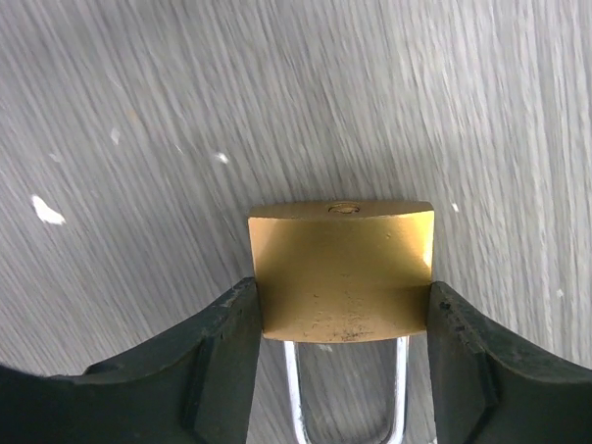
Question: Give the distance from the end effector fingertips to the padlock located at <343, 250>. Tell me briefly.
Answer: The separation between the fingertips and the padlock located at <343, 250> measures 2.6 cm.

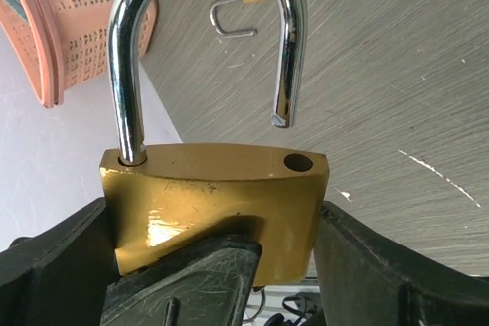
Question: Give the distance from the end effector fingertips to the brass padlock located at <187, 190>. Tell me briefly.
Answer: The separation between the fingertips and the brass padlock located at <187, 190> measures 3.1 cm.

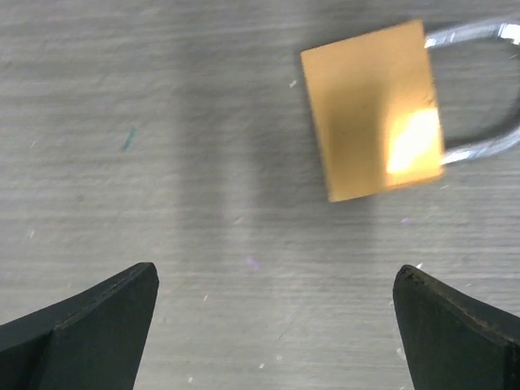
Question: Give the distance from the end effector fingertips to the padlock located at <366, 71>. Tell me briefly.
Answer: The separation between the fingertips and the padlock located at <366, 71> measures 9.2 cm.

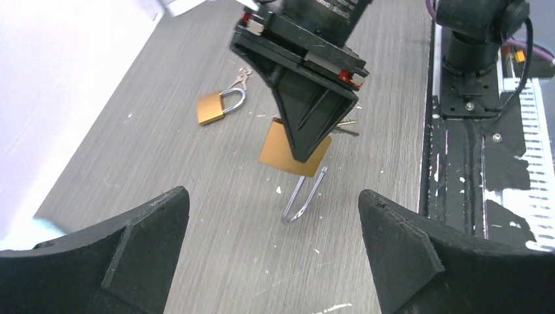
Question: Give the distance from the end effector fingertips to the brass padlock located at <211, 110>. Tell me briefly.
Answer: The separation between the fingertips and the brass padlock located at <211, 110> measures 42.1 cm.

